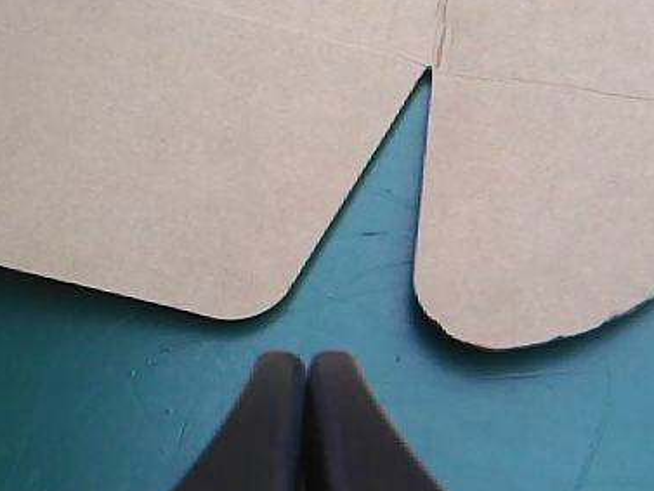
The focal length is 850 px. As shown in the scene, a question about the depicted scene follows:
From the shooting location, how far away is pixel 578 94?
0.889 ft

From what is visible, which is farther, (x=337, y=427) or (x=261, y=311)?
(x=261, y=311)

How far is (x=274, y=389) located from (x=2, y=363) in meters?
0.151

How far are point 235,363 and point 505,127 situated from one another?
110mm

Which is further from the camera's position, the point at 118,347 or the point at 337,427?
the point at 118,347

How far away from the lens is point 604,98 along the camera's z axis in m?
0.270

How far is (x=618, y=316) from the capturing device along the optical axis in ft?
0.782

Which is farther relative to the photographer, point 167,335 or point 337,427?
point 167,335

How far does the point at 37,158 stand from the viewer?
0.257 m

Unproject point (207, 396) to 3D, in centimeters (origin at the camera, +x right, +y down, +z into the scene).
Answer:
(-3.2, 4.0, 22.9)

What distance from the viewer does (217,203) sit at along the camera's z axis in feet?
0.824

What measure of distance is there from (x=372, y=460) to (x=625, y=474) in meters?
0.151

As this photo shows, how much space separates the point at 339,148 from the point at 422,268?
0.150 feet

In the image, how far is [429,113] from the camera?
0.265 meters

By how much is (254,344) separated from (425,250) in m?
0.056

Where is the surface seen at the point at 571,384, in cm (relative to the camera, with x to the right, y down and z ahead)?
(6.4, 3.6, 23.1)

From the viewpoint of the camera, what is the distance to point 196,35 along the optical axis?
11.07 inches

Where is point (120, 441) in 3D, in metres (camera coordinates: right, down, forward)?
(-0.053, 0.050, 0.223)

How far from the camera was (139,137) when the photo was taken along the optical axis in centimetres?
26.0

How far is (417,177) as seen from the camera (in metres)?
0.257

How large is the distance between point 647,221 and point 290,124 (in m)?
0.108
